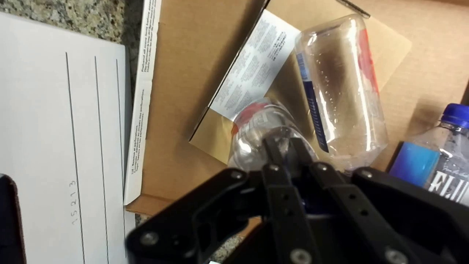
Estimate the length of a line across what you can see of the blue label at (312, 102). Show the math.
Real size ≈ 10.2 cm
Opposite edges: (300, 54), (324, 151)
Apparent size = sqrt((324 - 300)^2 + (151 - 54)^2) = 100 px
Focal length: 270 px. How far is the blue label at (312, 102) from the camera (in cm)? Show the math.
Depth = focal length * real size / apparent size = 270 * 10.2 / 100 = 27.5 cm
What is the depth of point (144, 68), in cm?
31.8
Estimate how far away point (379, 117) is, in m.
0.258
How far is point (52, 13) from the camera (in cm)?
34.1
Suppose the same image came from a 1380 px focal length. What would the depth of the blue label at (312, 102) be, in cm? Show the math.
Depth = focal length * real size / apparent size = 1380 * 10.2 / 100 = 140.8 cm
